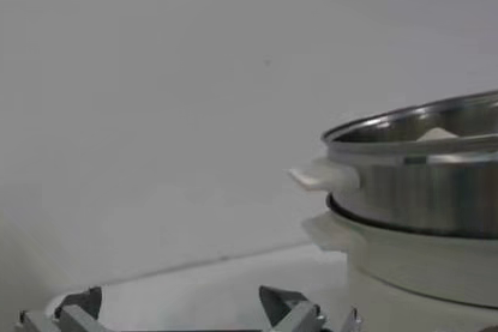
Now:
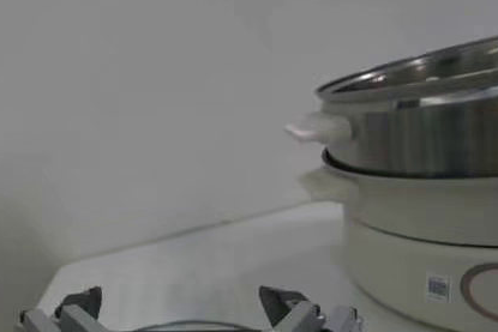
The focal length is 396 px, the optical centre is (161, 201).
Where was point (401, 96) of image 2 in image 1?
[409, 152]
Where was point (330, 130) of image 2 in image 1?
[337, 179]
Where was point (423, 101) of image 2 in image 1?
[430, 158]
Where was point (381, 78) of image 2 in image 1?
[384, 125]
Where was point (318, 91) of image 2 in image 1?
[323, 137]
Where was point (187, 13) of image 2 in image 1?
[193, 51]
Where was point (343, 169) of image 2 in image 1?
[348, 218]
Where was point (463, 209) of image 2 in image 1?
[473, 268]
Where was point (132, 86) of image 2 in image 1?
[135, 120]
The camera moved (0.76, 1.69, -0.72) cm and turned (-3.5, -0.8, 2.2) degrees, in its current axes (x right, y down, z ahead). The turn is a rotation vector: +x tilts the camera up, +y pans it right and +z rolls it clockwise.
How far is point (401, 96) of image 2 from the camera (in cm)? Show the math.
Same point in image 1: (409, 152)
Lens distortion: small
Without the rotation = (409, 152) rotated by (3.5, 0.8, -2.2) degrees = (417, 117)
Parallax in y = 117 − 96 = 21 px
Pixels from centre = 117 − 201 = -84 px
Depth = (focal length × move down − pixels from centre × move ahead) / parallax = (396 × 1.69 − (-84) × (-0.72)) / 21 = (669.24 − 60.48) / 21 = 608.76 / 21 = 29.0 cm
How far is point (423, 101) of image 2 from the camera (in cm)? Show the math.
Same point in image 1: (430, 158)
Lens distortion: small
Without the rotation = (430, 158) rotated by (3.5, 0.8, -2.2) degrees = (438, 122)
Parallax in y = 122 − 101 = 21 px
Pixels from centre = 122 − 201 = -79 px
Depth = (focal length × move down − pixels from centre × move ahead) / parallax = (396 × 1.69 − (-79) × (-0.72)) / 21 = (669.24 − 56.88) / 21 = 612.36 / 21 = 29.2 cm
